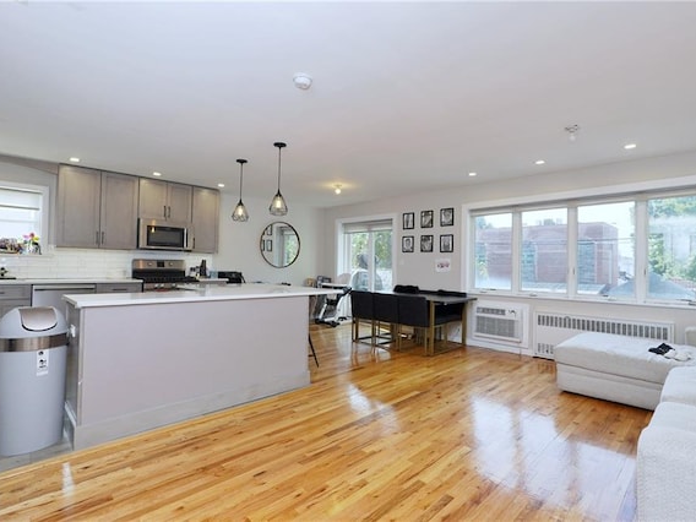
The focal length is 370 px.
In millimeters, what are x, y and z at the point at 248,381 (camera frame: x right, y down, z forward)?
(-880, 1065, 3277)

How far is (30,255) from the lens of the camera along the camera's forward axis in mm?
4805

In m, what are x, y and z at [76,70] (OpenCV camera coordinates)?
(-1.77, -1.24, 2.43)

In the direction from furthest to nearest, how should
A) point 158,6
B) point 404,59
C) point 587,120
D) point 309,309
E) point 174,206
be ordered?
point 174,206 > point 309,309 > point 587,120 > point 404,59 > point 158,6

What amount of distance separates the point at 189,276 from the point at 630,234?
6160 mm

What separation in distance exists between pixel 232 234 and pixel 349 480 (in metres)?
5.49

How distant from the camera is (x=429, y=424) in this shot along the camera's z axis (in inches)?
111

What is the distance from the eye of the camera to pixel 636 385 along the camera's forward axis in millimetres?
3136

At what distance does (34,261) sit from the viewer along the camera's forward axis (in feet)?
16.0

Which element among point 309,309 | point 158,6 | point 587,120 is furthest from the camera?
point 309,309

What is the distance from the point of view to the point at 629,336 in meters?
4.05

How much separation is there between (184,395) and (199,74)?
2343 millimetres

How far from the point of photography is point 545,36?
199 centimetres

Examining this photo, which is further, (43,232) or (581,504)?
(43,232)

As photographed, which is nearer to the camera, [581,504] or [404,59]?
[581,504]

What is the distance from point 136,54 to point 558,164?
14.6 feet

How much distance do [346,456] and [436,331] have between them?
3.92 meters

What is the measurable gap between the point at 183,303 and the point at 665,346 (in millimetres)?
4159

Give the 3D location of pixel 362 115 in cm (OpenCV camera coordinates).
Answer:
(12, -121, 309)

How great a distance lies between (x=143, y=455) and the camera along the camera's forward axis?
2.35 meters

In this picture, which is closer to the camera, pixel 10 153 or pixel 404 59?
pixel 404 59

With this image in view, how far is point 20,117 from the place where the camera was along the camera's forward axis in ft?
10.6

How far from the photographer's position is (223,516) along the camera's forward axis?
1783 millimetres
